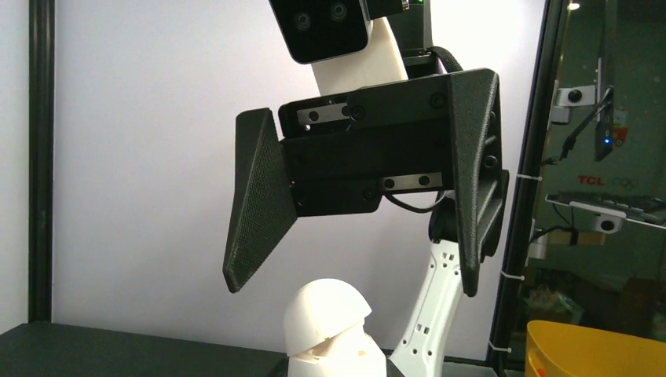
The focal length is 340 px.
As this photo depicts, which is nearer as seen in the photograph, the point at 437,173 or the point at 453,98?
the point at 453,98

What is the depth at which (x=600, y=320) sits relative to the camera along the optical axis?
2327mm

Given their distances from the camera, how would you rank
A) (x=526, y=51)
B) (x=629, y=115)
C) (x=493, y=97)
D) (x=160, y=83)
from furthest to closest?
(x=629, y=115)
(x=160, y=83)
(x=526, y=51)
(x=493, y=97)

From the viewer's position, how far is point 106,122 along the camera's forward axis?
735mm

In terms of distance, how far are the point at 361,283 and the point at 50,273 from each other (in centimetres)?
71.1

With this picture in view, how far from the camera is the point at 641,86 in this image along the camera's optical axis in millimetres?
2267

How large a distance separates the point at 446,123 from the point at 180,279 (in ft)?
2.476

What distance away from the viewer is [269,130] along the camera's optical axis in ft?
0.603

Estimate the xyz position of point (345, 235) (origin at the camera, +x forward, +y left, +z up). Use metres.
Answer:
(0.737, -0.020, -0.094)

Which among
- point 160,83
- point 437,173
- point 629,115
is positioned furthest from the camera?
point 629,115

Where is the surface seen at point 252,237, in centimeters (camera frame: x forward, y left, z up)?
(15.8, 3.8, -2.1)

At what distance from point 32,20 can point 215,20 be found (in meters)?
0.368

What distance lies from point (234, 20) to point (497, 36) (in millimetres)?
531

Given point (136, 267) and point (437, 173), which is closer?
point (437, 173)

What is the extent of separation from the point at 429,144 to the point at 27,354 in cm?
83.8

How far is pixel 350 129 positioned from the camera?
0.621 ft

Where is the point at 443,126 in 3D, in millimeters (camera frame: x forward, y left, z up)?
(171, -54, 33)

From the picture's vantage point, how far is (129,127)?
734 millimetres

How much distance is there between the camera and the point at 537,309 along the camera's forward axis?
2336mm

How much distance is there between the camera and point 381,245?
73.6cm

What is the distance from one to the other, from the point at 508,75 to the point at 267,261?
63.1 cm

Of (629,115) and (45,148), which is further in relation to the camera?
(629,115)

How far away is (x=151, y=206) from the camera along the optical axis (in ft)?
2.464
